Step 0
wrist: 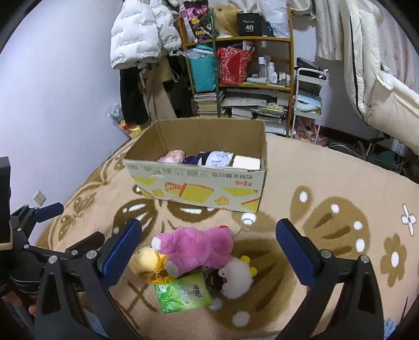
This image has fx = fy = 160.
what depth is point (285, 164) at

36.2 centimetres

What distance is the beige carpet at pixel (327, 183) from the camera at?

29.8 centimetres

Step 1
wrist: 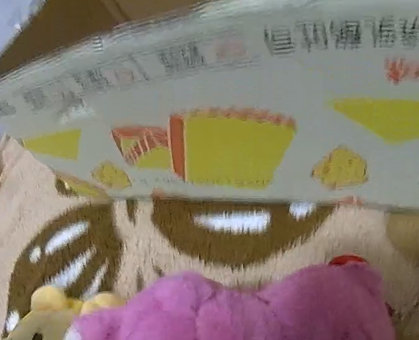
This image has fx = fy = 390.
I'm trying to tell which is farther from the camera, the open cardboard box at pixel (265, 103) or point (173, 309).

The open cardboard box at pixel (265, 103)

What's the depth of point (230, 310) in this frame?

9.9 centimetres

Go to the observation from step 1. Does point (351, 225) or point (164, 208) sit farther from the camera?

Point (164, 208)

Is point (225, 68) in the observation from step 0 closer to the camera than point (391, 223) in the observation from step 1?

No

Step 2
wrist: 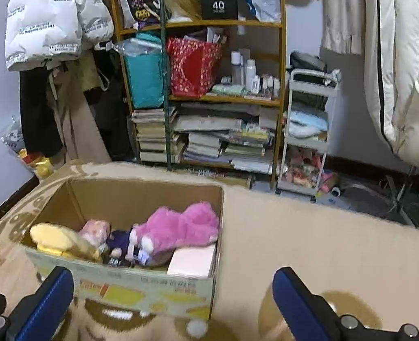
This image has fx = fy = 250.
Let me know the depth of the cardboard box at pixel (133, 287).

24.3 centimetres

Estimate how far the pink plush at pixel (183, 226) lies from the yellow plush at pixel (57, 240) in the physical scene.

15.3 centimetres

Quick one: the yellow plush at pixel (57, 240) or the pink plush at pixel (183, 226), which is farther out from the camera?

The pink plush

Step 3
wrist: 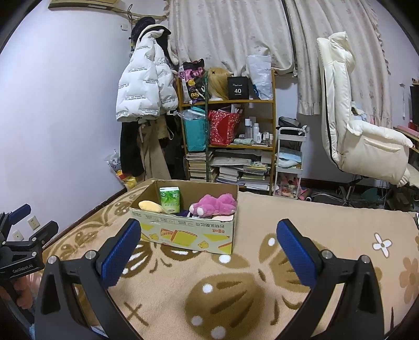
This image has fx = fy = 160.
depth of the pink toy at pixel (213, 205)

37.1 centimetres

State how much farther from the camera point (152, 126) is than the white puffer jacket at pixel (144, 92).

30.2 centimetres

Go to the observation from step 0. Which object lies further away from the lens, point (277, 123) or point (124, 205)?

Point (277, 123)

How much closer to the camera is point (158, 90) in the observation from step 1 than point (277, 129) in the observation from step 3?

81.6 centimetres

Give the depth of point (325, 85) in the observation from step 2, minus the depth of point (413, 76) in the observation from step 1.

74.4 centimetres

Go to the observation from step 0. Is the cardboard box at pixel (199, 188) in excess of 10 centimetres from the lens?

Yes

